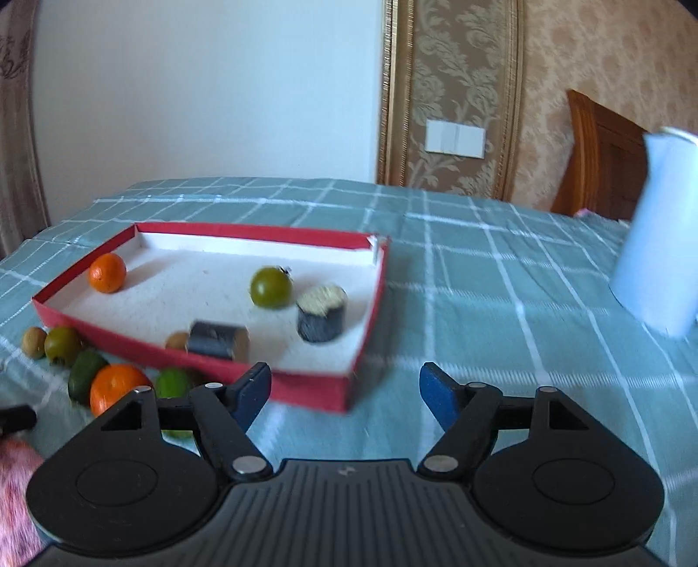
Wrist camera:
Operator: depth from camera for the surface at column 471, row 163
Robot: The depth is 0.823 m.
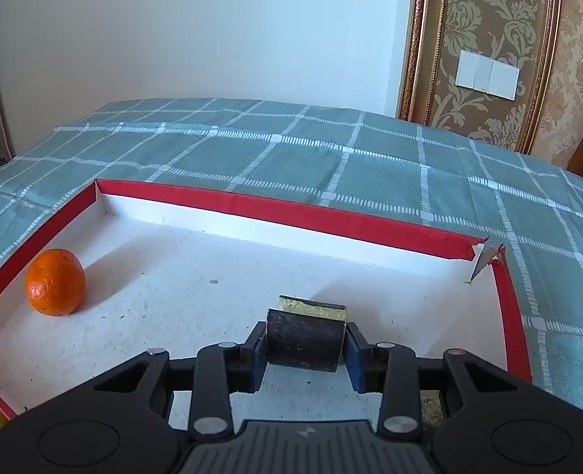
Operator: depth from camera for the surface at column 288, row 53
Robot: The depth is 0.679 m.
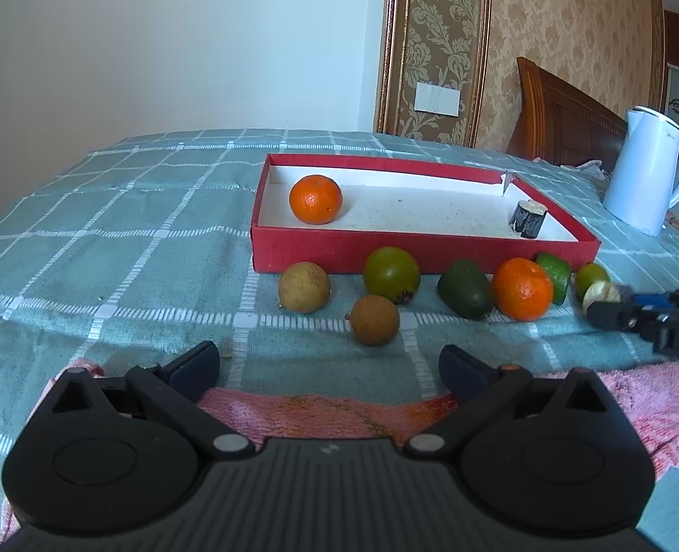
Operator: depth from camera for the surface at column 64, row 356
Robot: The depth is 0.131 m.
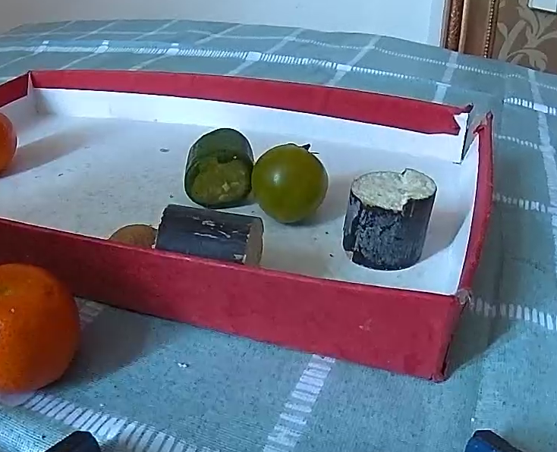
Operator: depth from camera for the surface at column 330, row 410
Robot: The depth is 0.167 m.
